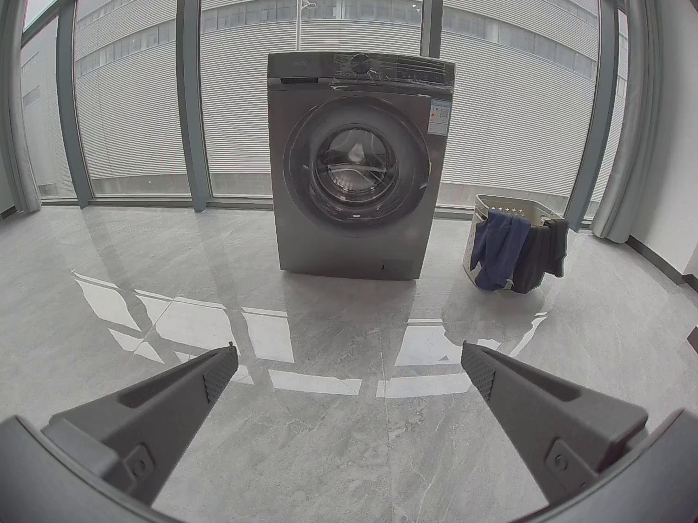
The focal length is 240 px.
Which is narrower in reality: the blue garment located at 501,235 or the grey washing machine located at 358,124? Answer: the blue garment
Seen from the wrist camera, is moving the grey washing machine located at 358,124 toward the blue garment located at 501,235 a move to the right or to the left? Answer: right
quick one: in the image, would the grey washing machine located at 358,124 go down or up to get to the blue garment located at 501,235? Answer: down
